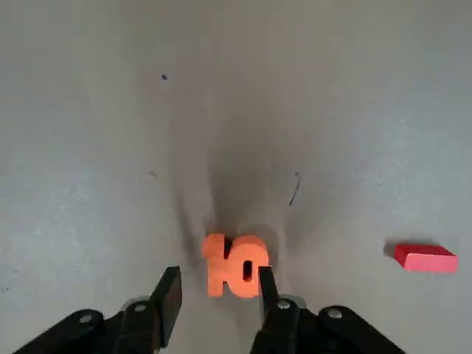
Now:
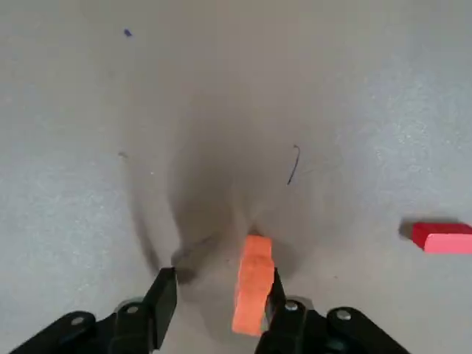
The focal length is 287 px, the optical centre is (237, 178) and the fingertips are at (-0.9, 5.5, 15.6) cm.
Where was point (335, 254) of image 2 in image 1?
[328, 267]
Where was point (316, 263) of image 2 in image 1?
[311, 273]
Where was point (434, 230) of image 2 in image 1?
[413, 250]
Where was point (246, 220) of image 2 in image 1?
[255, 233]
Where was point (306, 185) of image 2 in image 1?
[305, 206]
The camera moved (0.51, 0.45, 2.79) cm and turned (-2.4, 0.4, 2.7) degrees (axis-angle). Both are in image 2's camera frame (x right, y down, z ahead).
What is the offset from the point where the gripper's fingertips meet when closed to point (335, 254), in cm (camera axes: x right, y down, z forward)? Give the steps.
Match in image 1: (328, 267)
Lens distortion: small
Without the rotation = (328, 267) rotated by (2.4, -0.4, -2.7) degrees = (329, 250)
Shift in x = 329 − 335 = -6 px, too small to triangulate
Estimated depth ≈ 16.0 cm
Right of the camera ≈ 5.6 cm
Down from the camera ≈ 4.3 cm
Offset = (right, down, depth) − fingertips = (5.6, 4.3, 16.0) − (-0.9, 5.5, 15.6) = (6.5, -1.2, 0.4) cm
Would closing now pinch that exact spot? no
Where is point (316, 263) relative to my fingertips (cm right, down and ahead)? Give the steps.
Match in image 1: (311, 273)
Lens distortion: small
Without the rotation = (311, 273) rotated by (2.4, -0.4, -2.7) degrees = (312, 256)
Shift in y = 256 − 263 = -7 px, too small to triangulate
Estimated depth ≈ 16.2 cm
Right of the camera = (x − centre x) × depth / focal length = (316 − 237) × 16.2 / 287 = 4.5 cm
Down from the camera = (y − centre y) × depth / focal length = (263 − 178) × 16.2 / 287 = 4.8 cm
Offset = (right, down, depth) − fingertips = (4.5, 4.8, 16.2) − (-0.9, 5.5, 15.6) = (5.4, -0.7, 0.6) cm
Would closing now pinch that exact spot? no
